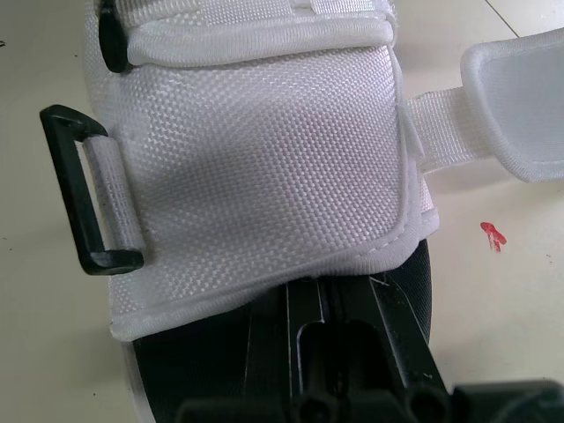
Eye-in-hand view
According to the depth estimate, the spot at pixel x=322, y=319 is 0.061 meters from the camera.
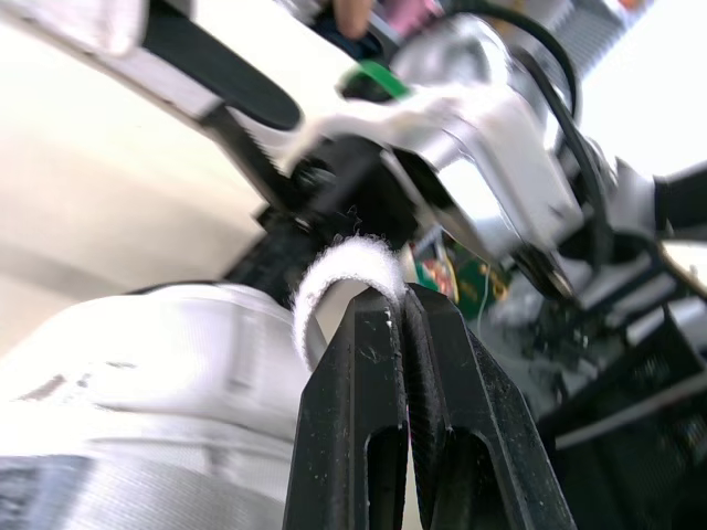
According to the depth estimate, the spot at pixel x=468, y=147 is 0.107 meters from the camera.
